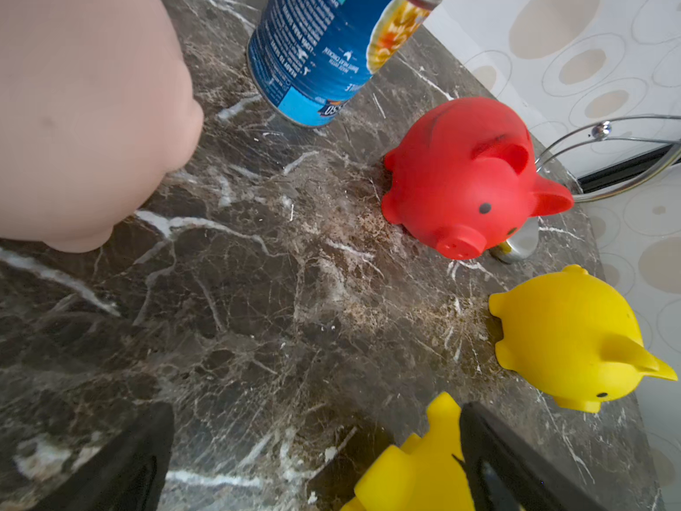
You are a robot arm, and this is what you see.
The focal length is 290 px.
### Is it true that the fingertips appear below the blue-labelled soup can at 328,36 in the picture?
Yes.

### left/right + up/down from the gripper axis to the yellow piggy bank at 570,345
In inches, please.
8.5 inches to the right and 3.5 inches down.

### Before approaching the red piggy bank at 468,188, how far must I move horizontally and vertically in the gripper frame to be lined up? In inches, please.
4.0 inches to the right and 1.4 inches up.

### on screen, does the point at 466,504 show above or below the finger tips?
Below.

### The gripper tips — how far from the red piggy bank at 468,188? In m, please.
0.168 metres.

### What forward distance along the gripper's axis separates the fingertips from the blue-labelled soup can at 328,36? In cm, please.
14.1 centimetres.

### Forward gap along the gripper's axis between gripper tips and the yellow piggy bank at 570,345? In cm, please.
12.6 centimetres.

